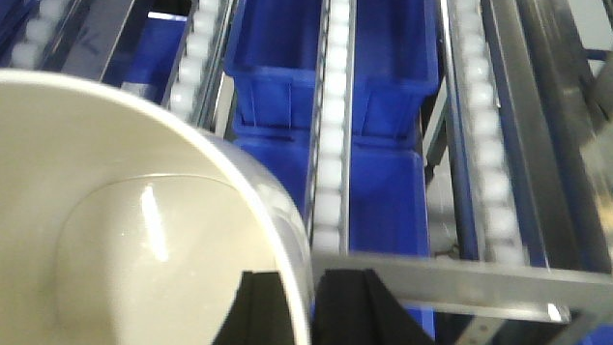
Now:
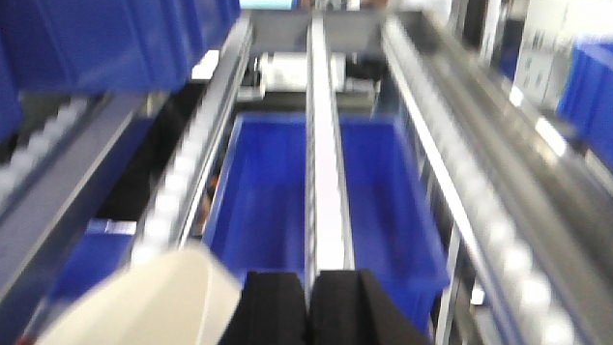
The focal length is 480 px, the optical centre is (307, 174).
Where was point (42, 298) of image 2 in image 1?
[124, 73]
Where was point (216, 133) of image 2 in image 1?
out of view
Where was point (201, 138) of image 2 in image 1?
out of view
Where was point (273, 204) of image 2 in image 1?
[292, 1]
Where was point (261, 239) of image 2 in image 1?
[280, 35]
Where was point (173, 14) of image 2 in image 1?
out of view
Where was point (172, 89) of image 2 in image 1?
out of view
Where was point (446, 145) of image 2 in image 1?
out of view
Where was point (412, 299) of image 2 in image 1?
[404, 98]
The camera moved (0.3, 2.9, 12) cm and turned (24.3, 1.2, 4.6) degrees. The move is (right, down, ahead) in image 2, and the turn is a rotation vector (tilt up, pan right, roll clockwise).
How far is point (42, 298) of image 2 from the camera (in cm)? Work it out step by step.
Match in image 1: (124, 73)
Lens distortion: small
With the camera's turn undone = (124, 73) rotated by (-24.3, -1.2, -4.6) degrees = (111, 295)
Shift in x = 111 - 42 = 69 px
Pixels from centre = 111 - 307 = -196 px
Depth = (focal length × move right - pixels from centre × move ahead) / shift = (480 × 0.3 - (-196) × 12) / 69 = (144 - (-2352)) / 69 = 2496 / 69 = 36.2 cm
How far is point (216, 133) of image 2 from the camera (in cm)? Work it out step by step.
Match in image 1: out of view, so can't triangulate
Depth ≈ 58.5 cm
